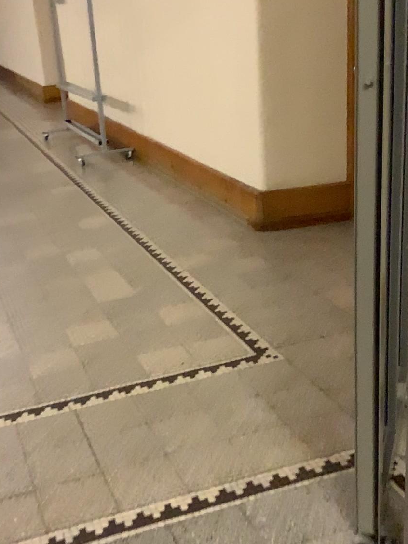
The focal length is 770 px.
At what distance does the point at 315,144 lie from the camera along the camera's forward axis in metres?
4.23

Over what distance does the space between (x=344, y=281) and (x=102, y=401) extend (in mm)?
1355

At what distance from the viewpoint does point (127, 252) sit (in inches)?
161

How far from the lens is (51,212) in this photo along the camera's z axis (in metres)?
4.86

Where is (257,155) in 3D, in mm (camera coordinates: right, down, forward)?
(290, -632, 4201)

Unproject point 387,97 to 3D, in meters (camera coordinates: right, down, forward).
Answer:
(0.38, -0.36, 1.61)

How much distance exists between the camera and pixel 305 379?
2.68 meters

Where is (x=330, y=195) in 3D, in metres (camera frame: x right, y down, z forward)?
(0.70, -0.43, 4.34)

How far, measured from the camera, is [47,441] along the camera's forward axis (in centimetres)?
242

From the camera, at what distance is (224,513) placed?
6.66 feet

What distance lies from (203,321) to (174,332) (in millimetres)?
146

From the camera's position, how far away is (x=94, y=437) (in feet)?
7.96

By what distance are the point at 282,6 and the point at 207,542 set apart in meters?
2.89

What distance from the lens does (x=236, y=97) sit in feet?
14.4

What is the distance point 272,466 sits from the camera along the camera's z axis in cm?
222
